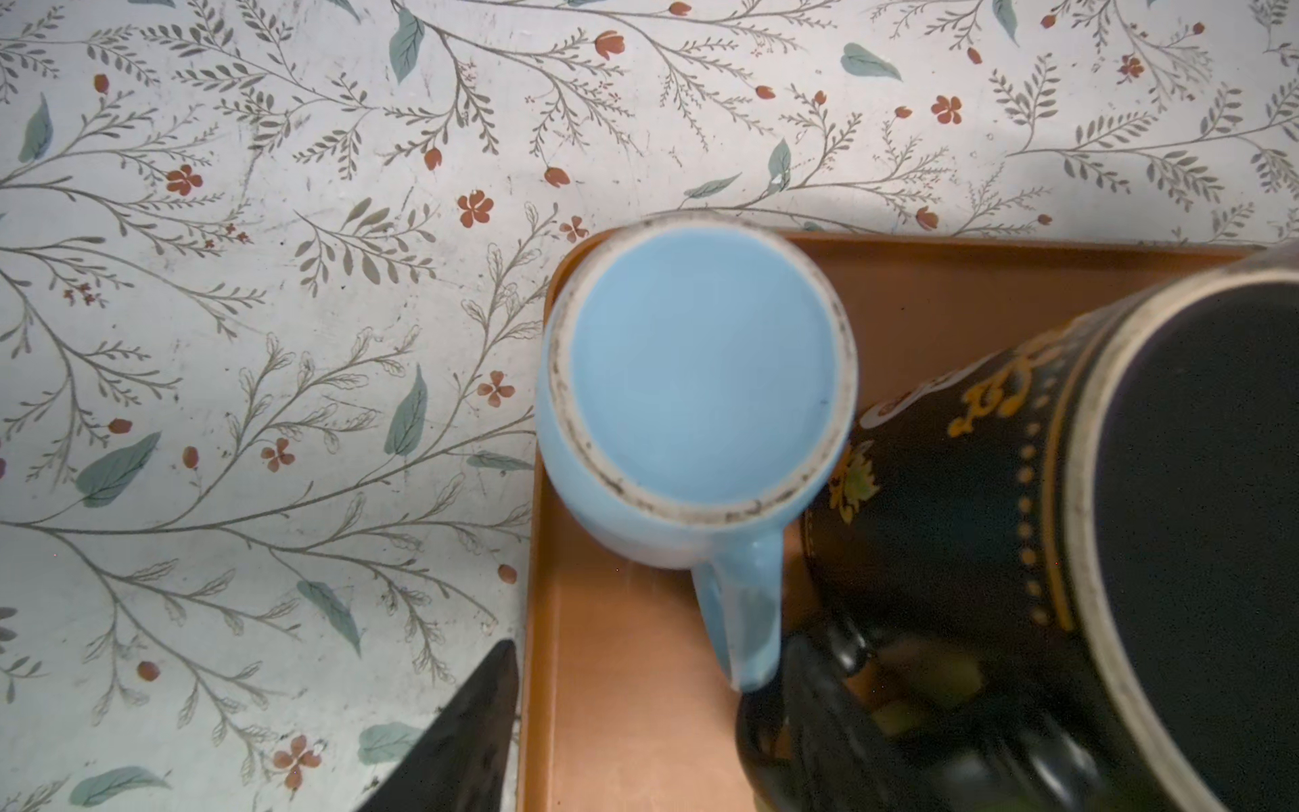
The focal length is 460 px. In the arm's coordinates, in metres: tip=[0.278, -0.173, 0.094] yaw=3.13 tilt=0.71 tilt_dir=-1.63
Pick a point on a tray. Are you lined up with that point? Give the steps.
Tray: at (629, 700)
Spot straight below the gripper: (635, 606)
Error right in the image ~ -0.002 m
Error up in the image ~ -0.030 m
Image right, in the arm's axes = (cos(yaw), sin(yaw)) = (cos(3.13), sin(3.13)) = (-1.000, 0.012)
Image up, in the arm's axes = (-sin(yaw), cos(yaw)) = (-0.012, -1.000)
Move = error right * image right + error up * image up = -0.002 * (-1.000, 0.012) + (-0.030) * (-0.012, -1.000) = (0.002, 0.030) m
Target = tip + move = (0.278, -0.173) + (0.002, 0.030) = (0.280, -0.143) m
Distance to move = sqrt(0.002**2 + 0.030**2) = 0.030 m
Lined up (within 0.02 m)? 0.030 >= 0.02, so no
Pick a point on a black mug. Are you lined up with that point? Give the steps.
Black mug: at (1053, 514)
Spot straight below the gripper: (635, 606)
Error right in the image ~ 0.069 m
Error up in the image ~ 0.029 m
Image right, in the arm's axes = (cos(yaw), sin(yaw)) = (cos(3.13), sin(3.13)) = (-1.000, 0.012)
Image up, in the arm's axes = (-sin(yaw), cos(yaw)) = (-0.012, -1.000)
Move = error right * image right + error up * image up = 0.069 * (-1.000, 0.012) + 0.029 * (-0.012, -1.000) = (-0.069, -0.028) m
Target = tip + move = (0.278, -0.173) + (-0.069, -0.028) = (0.209, -0.201) m
Distance to move = sqrt((-0.069)**2 + (-0.028)**2) = 0.074 m
Lined up (within 0.02 m)? 0.074 >= 0.02, so no
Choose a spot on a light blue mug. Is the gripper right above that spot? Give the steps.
Light blue mug: at (697, 387)
Spot straight below the gripper: (635, 606)
Error right in the image ~ 0.008 m
Error up in the image ~ 0.051 m
Image right, in the arm's axes = (cos(yaw), sin(yaw)) = (cos(3.13), sin(3.13)) = (-1.000, 0.012)
Image up, in the arm's axes = (-sin(yaw), cos(yaw)) = (-0.012, -1.000)
Move = error right * image right + error up * image up = 0.008 * (-1.000, 0.012) + 0.051 * (-0.012, -1.000) = (-0.009, -0.051) m
Target = tip + move = (0.278, -0.173) + (-0.009, -0.051) = (0.269, -0.224) m
Distance to move = sqrt((-0.009)**2 + (-0.051)**2) = 0.052 m
Lined up (within 0.02 m)? 0.052 >= 0.02, so no
